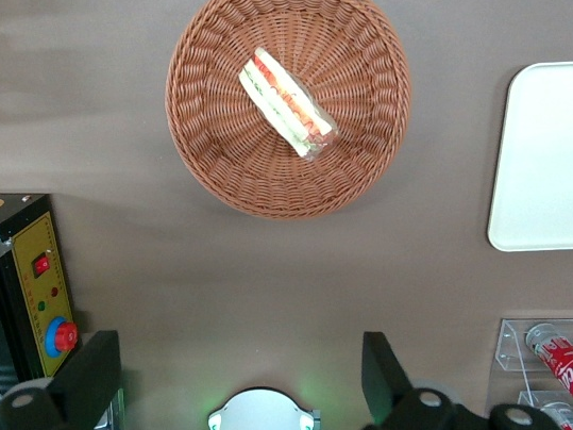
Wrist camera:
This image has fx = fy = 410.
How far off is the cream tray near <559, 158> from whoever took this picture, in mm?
It's about 567 mm away.
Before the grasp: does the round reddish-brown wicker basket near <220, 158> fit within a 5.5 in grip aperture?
No.
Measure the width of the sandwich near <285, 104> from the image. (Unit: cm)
Around 5.3 cm across.
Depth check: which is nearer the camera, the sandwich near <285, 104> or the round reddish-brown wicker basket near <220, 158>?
Looks like the sandwich.
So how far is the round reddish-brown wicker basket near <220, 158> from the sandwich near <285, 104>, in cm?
About 14.7 cm.
